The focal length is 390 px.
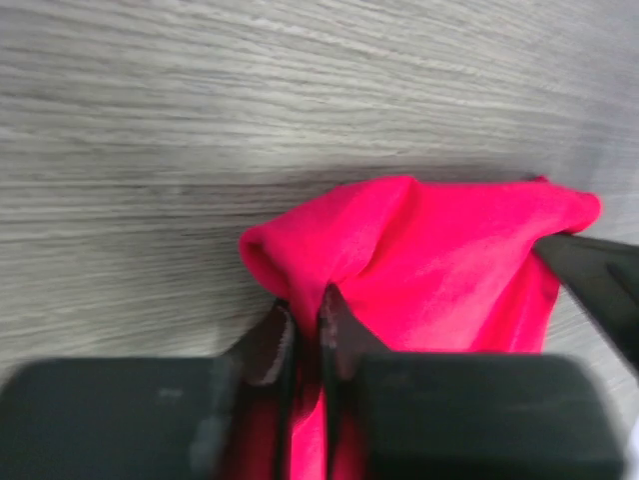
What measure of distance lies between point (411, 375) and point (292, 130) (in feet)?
0.36

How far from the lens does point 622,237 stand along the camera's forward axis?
0.30m

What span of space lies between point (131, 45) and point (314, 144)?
6.1 centimetres

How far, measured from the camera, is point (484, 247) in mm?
177

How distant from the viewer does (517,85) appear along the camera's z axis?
7.14 inches

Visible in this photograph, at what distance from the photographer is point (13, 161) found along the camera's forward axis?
3.74 inches

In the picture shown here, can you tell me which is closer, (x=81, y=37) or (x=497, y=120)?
(x=81, y=37)

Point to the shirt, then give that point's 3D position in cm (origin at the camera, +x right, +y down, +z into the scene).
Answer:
[449, 260], at (5.5, 0.8, 16.8)

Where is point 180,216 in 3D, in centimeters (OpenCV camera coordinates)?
(-4.3, -0.8, 12.1)

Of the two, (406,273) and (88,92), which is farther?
(406,273)

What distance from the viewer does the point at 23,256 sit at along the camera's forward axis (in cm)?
10.3

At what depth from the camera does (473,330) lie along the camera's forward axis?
0.20 metres

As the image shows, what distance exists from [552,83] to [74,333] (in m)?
0.23

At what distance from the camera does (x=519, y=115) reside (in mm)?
189

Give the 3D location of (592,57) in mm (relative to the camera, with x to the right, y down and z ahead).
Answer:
(144, -98, 205)

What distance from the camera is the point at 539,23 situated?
0.17 metres

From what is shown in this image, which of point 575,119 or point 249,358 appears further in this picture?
point 575,119

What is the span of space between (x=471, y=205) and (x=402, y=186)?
0.128 ft
